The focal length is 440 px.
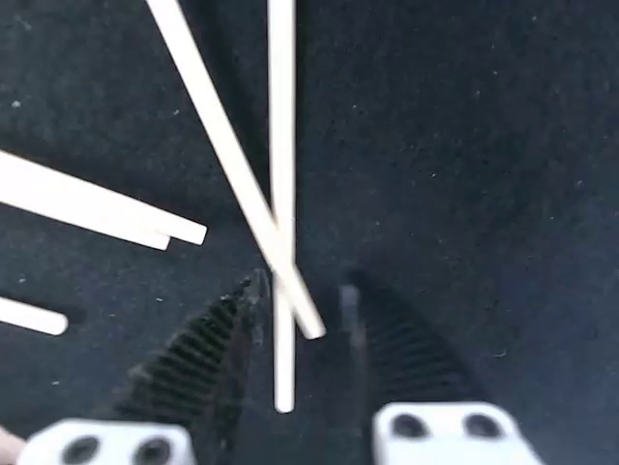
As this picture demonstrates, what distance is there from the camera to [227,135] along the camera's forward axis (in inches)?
4.52

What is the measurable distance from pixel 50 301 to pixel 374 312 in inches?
3.55

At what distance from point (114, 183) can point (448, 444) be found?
0.323 feet

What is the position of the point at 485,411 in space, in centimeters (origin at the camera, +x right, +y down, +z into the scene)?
(3.2, 3.3, 7.8)

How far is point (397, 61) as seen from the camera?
0.399ft

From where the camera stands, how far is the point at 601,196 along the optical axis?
0.495ft

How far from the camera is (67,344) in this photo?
0.425 ft

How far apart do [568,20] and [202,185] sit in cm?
11.6

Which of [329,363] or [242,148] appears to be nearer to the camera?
[242,148]

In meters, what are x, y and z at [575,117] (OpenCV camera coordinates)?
(0.086, -0.034, 0.139)

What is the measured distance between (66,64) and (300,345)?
10.5 centimetres

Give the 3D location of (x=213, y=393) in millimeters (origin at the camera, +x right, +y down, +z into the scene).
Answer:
(-18, 33, 88)

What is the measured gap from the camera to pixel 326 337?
0.149 meters

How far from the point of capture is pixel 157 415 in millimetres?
82

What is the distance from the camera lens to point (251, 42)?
0.112m

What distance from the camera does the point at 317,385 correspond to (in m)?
0.156

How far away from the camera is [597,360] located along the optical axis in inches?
6.98

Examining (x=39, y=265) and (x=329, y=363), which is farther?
(x=329, y=363)

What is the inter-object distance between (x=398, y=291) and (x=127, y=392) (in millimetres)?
91

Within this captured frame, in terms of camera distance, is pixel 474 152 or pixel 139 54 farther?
pixel 474 152

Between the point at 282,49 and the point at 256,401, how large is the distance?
0.377 feet
